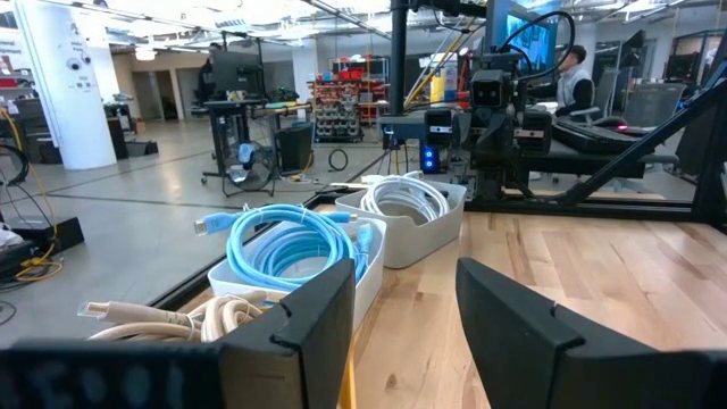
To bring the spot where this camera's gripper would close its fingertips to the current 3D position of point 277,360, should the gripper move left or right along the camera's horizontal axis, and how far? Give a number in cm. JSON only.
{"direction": "left", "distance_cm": 2.3}

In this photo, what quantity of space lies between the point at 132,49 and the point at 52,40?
41.64 inches

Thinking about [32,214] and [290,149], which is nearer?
[32,214]

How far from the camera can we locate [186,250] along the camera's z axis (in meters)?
2.212

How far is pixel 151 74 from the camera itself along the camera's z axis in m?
4.561

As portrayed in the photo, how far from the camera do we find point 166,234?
96.25 inches

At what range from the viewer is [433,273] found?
0.399 meters

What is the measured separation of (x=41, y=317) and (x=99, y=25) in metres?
3.905

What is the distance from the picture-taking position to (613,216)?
18.85 inches

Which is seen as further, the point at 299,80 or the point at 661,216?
the point at 299,80

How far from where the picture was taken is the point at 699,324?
297 mm

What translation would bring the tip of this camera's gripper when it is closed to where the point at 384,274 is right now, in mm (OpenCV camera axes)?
(9, 54, 296)

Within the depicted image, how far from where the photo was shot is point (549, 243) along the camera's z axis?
42.8 cm

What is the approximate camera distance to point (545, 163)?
0.646 meters

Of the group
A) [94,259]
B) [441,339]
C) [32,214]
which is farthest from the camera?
[32,214]

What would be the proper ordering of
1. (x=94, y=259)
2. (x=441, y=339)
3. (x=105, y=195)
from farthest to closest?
1. (x=105, y=195)
2. (x=94, y=259)
3. (x=441, y=339)

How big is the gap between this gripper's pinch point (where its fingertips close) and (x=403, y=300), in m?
0.263

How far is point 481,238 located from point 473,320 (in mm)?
384

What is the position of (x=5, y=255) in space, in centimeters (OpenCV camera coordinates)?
(-201.9, 26.3, 203.6)

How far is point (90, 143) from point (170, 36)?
5.174 ft

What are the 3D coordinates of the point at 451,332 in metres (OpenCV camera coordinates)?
(0.073, 0.107, 0.317)

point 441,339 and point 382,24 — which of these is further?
point 382,24

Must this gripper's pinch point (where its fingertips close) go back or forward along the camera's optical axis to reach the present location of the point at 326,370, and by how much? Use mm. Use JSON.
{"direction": "back", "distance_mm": 28}

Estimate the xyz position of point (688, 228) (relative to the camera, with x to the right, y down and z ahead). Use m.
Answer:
(0.378, 0.025, 0.427)

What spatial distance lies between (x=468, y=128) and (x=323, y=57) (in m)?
4.070

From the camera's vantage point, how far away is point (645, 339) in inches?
11.37

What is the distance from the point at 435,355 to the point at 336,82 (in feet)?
13.066
